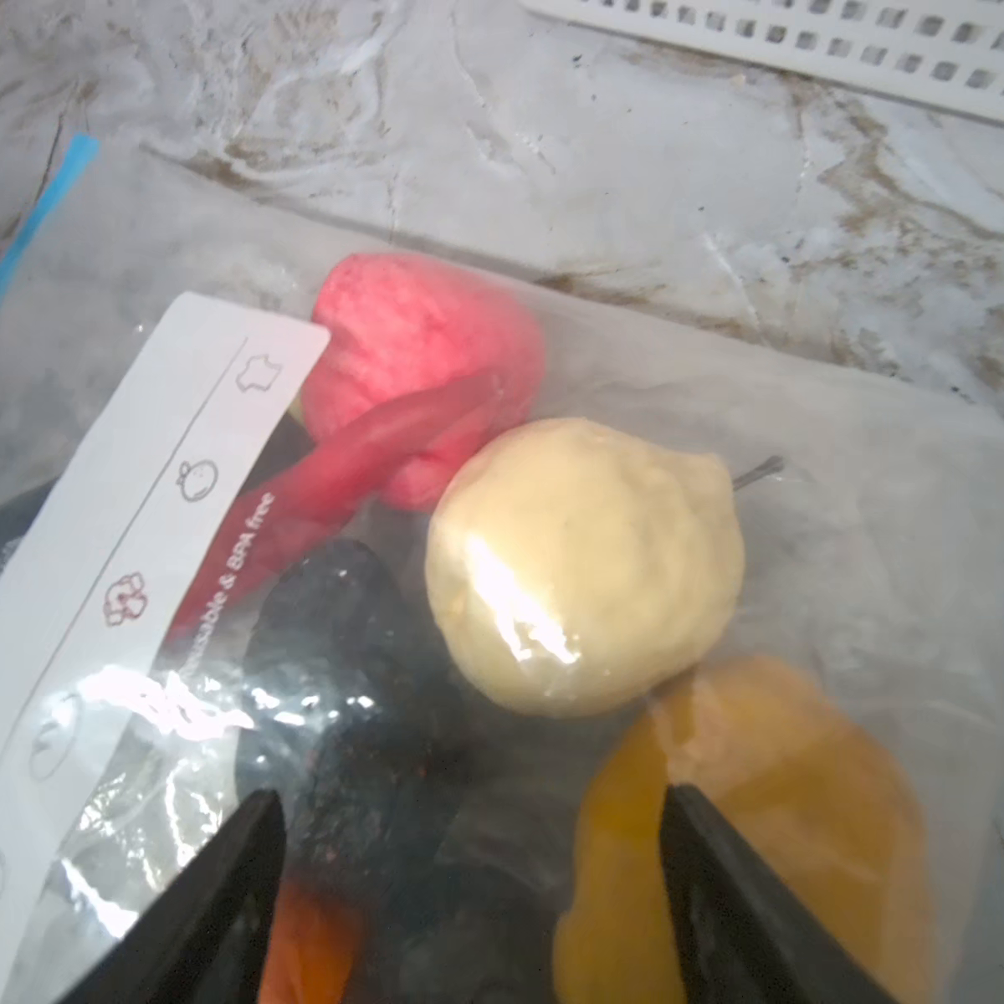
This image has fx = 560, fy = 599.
<question>Which one is more distant from the lens: the red chili or the yellow-orange ball at pixel (778, 800)? Use a full sentence.</question>
<answer>Between the red chili and the yellow-orange ball at pixel (778, 800), the greater distance from the camera belongs to the red chili.</answer>
<question>If you measured straight from the red chili at pixel (379, 444) to the yellow-orange ball at pixel (778, 800) with a ruler, what would you get? Use a full sentence.</question>
<answer>The distance from the red chili to the yellow-orange ball at pixel (778, 800) is 10.0 centimeters.</answer>
<question>Say which is nearer to the lens: the cream ball at pixel (580, 566) or the pink-red ball at pixel (422, 348). Use a full sentence.</question>
<answer>The nearer to the camera, of the cream ball at pixel (580, 566) and the pink-red ball at pixel (422, 348), is the cream ball.</answer>
<question>Before I do anything, I need to know how wide the cream ball at pixel (580, 566) is. Use a full sentence.</question>
<answer>Width-wise, the cream ball at pixel (580, 566) comes in at 7.0 centimeters.</answer>
